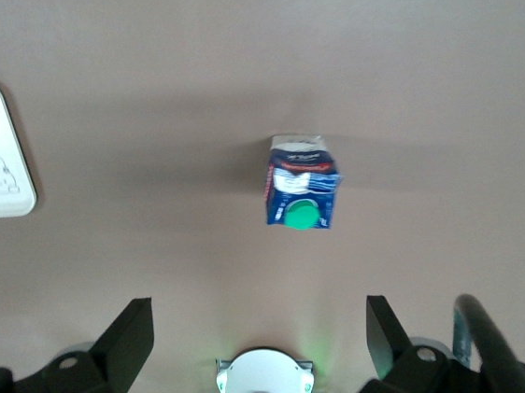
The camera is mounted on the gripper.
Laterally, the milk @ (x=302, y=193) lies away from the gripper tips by 3.0 cm right.
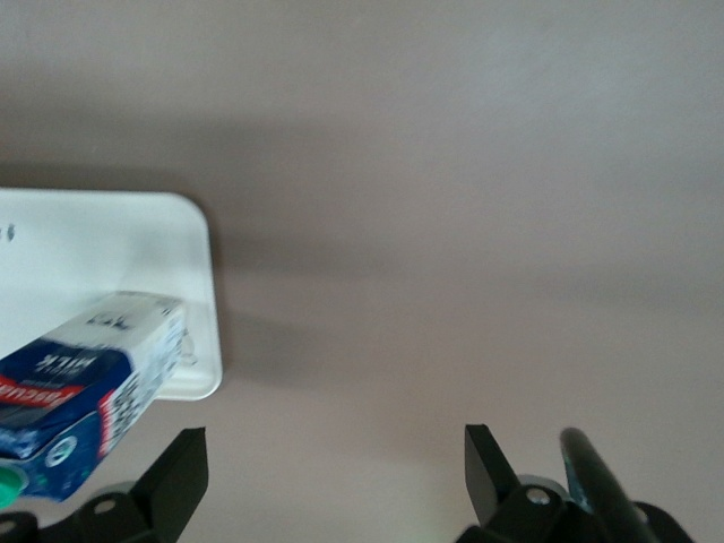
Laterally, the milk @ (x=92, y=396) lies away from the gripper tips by 16.7 cm left.
